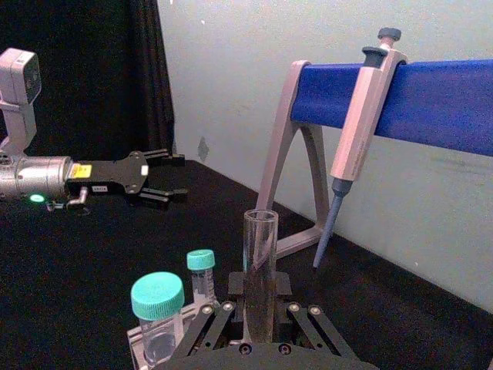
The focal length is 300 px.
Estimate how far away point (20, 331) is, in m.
0.322
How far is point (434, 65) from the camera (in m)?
0.247
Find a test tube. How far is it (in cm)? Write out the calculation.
Position in the image: (260, 227)
Edge pixels: (244, 275), (275, 276)
Apparent span = √((275 − 244)² + (276 − 275)²) = 31 px
True span ≈ 1.5 cm
Distance = focal length × true span ÷ apparent span = 300 × 1.5 ÷ 31 = 14.5 cm
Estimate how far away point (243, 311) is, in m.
0.138
